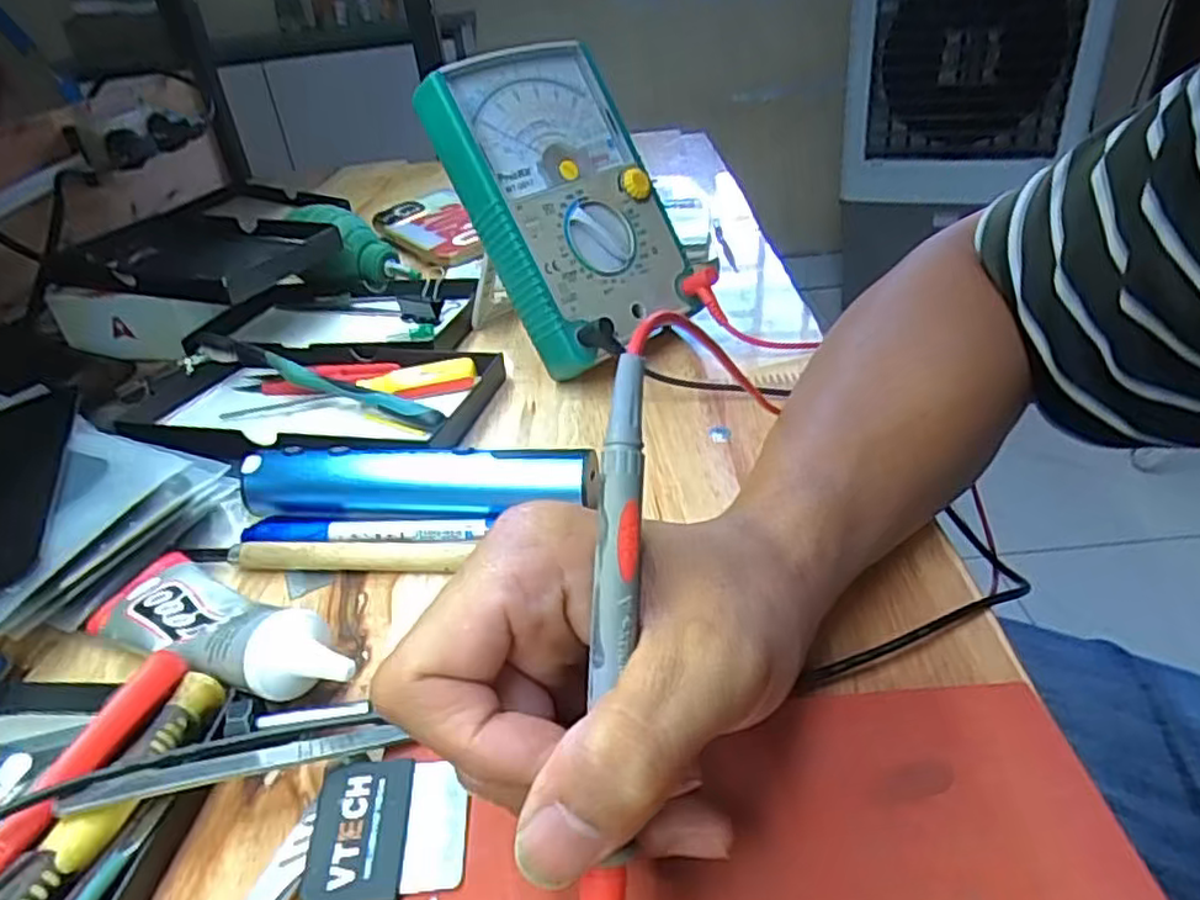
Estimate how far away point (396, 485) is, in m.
0.318
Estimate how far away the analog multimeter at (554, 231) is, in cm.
42.2
